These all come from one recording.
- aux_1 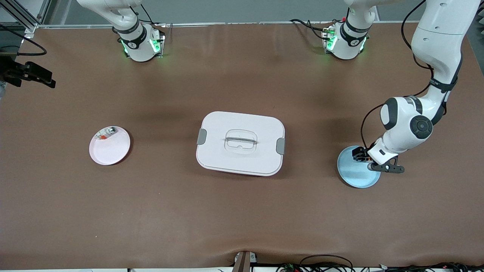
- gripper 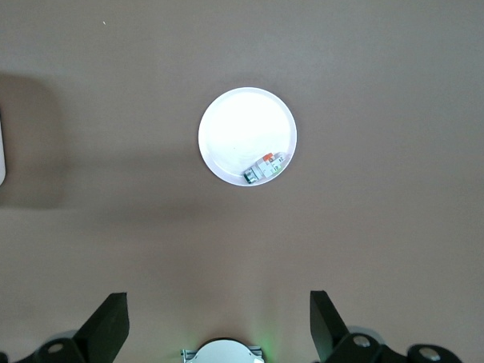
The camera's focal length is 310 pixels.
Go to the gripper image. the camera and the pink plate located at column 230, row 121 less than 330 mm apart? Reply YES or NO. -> NO
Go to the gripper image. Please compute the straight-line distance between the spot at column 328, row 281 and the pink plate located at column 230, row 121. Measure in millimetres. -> 410
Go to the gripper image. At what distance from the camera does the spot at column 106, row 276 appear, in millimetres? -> 658
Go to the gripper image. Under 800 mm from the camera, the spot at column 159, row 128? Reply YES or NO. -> YES
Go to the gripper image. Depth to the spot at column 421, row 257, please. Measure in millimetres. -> 676
